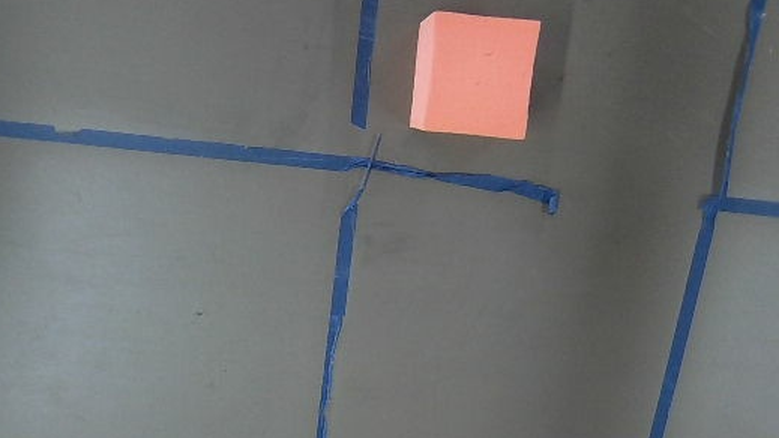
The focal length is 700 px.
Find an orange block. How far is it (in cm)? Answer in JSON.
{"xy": [475, 60], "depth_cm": 37.3}
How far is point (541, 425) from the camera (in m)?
0.50
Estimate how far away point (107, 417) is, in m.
0.49
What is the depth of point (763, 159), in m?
0.45
